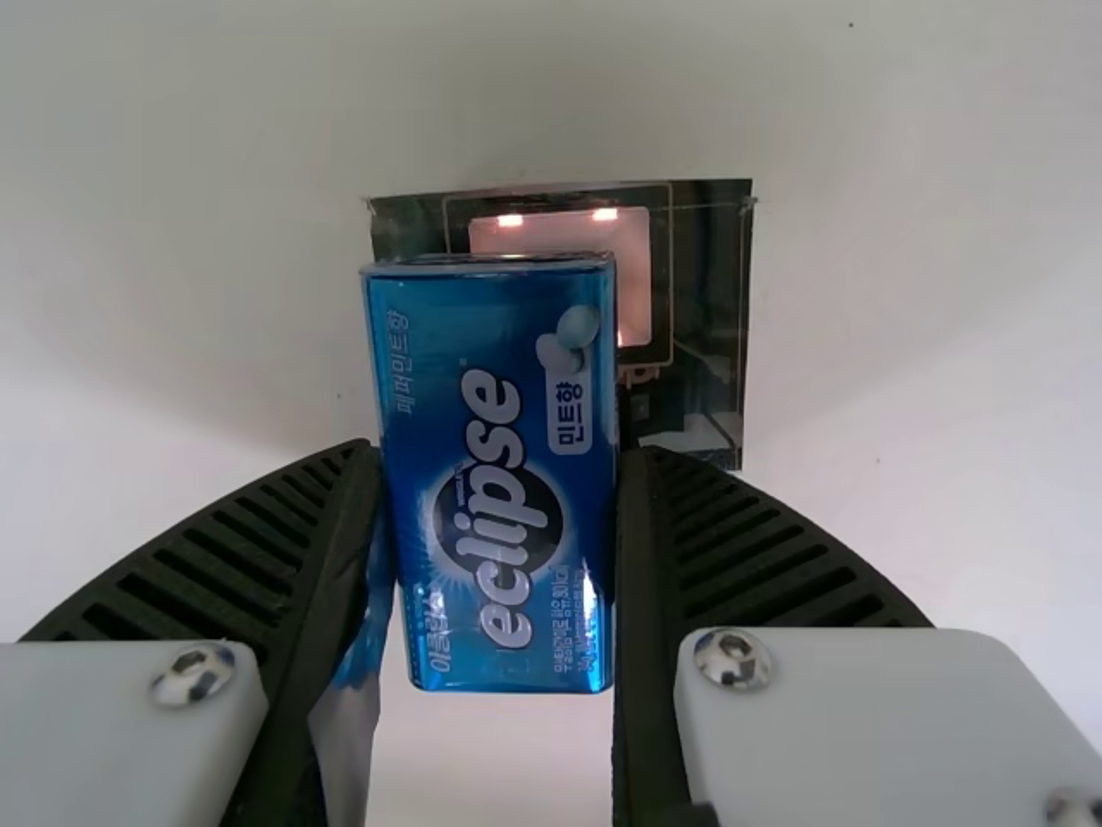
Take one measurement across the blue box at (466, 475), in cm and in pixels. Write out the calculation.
Real size ≈ 3.7 cm
Endpoints: (385, 477), (616, 472)
Size in pixels = √((616 - 385)² + (477 - 472)²) = 231 px
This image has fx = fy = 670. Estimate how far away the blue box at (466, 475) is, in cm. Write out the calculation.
Distance = focal length · real size / size in pixels = 670 · 3.7 / 231 = 10.7 cm
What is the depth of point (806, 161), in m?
0.12
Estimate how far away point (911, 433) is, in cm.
13.9
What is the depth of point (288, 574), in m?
0.09
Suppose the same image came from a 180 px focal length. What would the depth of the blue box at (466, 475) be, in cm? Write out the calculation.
Distance = focal length · real size / size in pixels = 180 · 3.7 / 231 = 2.9 cm
